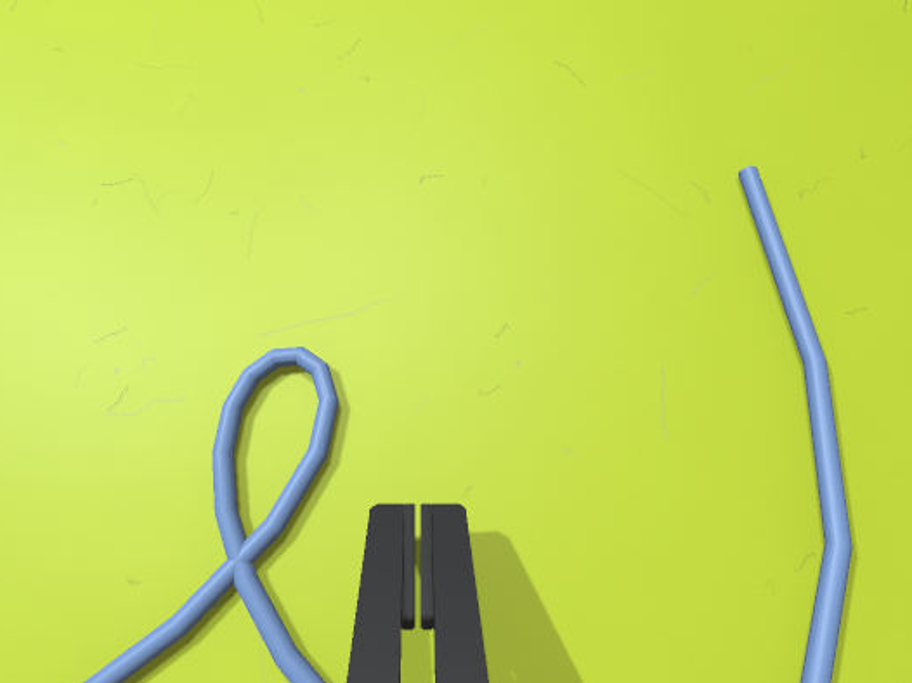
Q: How far ahead, along the approach direction, is pixel (x=612, y=300) from the gripper fingers?
A: Around 4.8 centimetres to go.
Q: Test item: indicate whether pixel (x=612, y=300) is located left or right of the gripper.
A: Pixel (x=612, y=300)? right.
Q: Is pixel (x=85, y=84) on the left or right of the gripper as seen in the photo?
A: Left!
Q: Is the fingertip distance to pixel (x=410, y=2) shorter than 40 centimetres?
A: yep
Q: How much does the wrist need to advance for the fingertips to be even with pixel (x=85, y=84)?
A: 11.9 centimetres more.
